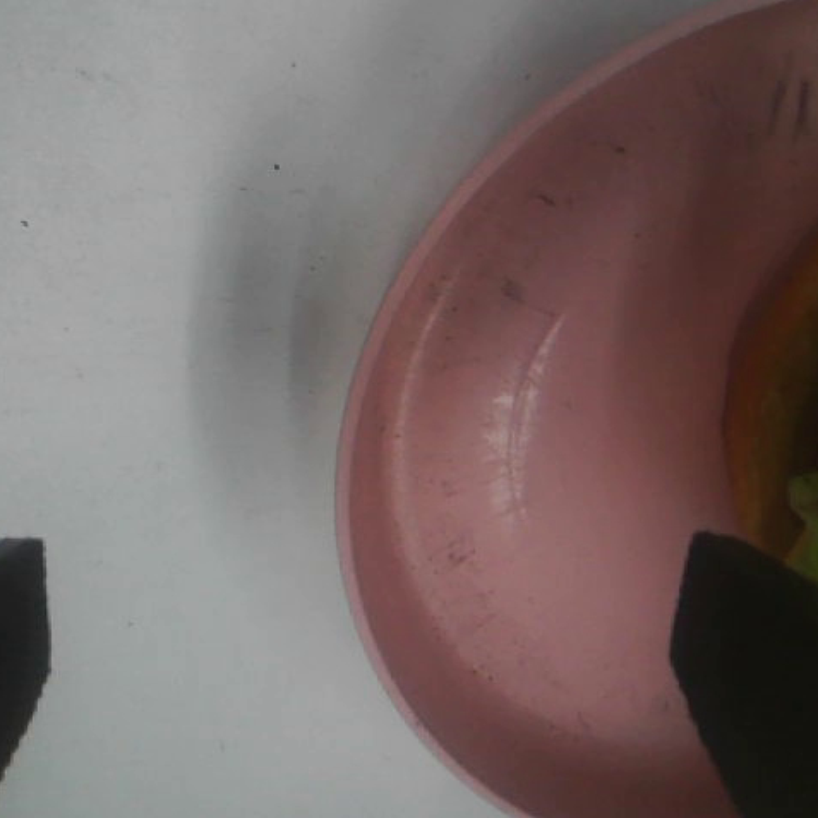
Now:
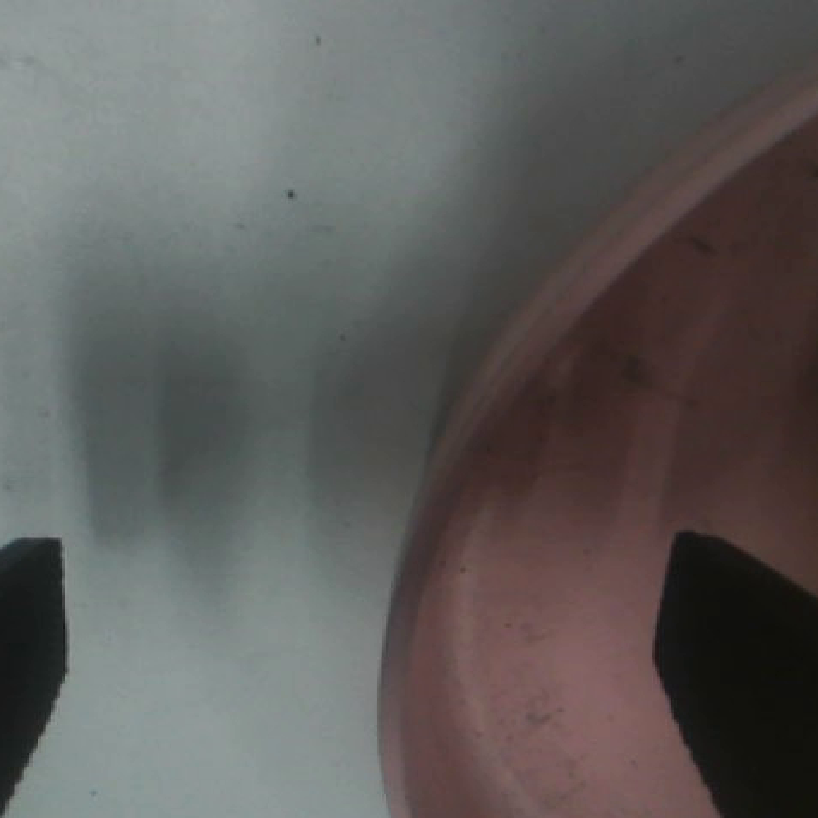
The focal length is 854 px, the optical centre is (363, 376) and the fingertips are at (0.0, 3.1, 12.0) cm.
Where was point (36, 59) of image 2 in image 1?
[112, 76]
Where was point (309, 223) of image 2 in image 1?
[289, 187]
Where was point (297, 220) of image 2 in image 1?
[281, 185]
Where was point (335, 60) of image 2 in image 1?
[305, 78]
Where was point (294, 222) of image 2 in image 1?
[279, 186]
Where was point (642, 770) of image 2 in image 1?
[537, 607]
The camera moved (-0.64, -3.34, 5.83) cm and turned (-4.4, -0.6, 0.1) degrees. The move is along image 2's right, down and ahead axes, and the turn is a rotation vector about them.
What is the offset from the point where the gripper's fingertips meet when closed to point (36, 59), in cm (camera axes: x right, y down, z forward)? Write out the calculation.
Same point in image 1: (112, 76)
Lens distortion: small
Without the rotation = (112, 76) rotated by (4.4, 0.6, -0.1) degrees = (114, 2)
Shift in x = 114 − 36 = 78 px
Pixels from centre = 114 − 363 = -249 px
Depth = (focal length × move right − pixels from centre × move ahead) / shift = (854 × (-0.64) − (-249) × 5.83) / 78 = (-546.56 − (-1451.67)) / 78 = 905.11 / 78 = 11.6 cm
Right of the camera = (x − centre x) × depth / focal length = (36 − 363) × 11.6 / 854 = -4.4 cm
Down from the camera = (y − centre y) × depth / focal length = (59 − 376) × 11.6 / 854 = -4.3 cm
From the fingertips = (right, down, depth) − fingertips = (-4.4, -4.3, 11.6) − (0.0, 3.1, 12.0) = (-4.4, -7.4, -0.4) cm
Is that point where the fingertips would close? no
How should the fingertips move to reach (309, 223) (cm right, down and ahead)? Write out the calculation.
Same point in image 1: (289, 187)
Lens distortion: small
Without the rotation = (289, 187) rotated by (4.4, 0.6, -0.1) degrees = (296, 117)
Shift in y = 117 − 223 = -106 px
Pixels from centre = 117 − 376 = -259 px
Depth = (focal length × move down − pixels from centre × move ahead) / shift = (854 × (-3.34) − (-259) × 5.83) / (-106) = (-2852.36 − (-1509.97)) / (-106) = -1342.39 / (-106) = 12.7 cm
Right of the camera = (x − centre x) × depth / focal length = (309 − 363) × 12.7 / 854 = -0.8 cm
Down from the camera = (y − centre y) × depth / focal length = (223 − 376) × 12.7 / 854 = -2.3 cm
From the fingertips = (right, down, depth) − fingertips = (-0.8, -2.3, 12.7) − (0.0, 3.1, 12.0) = (-0.8, -5.4, 0.7) cm
Is that point where the fingertips would close? no
